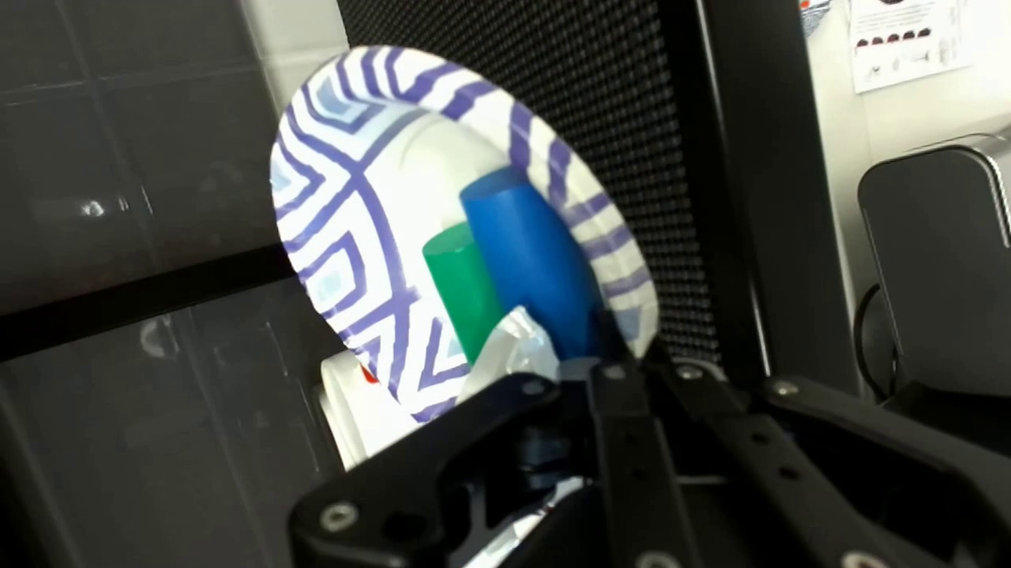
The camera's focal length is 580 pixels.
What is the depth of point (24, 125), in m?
0.351
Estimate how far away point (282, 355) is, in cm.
42.8
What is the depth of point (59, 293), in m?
0.362
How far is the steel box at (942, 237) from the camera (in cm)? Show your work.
Actual size ≈ 23.8 cm
Endpoints: (921, 151), (982, 394)
Size in the image = √((982 − 921)² + (394 − 151)²) = 251 px
Distance = focal length × actual size / size in the image = 580 × 23.8 / 251 = 55.0 cm
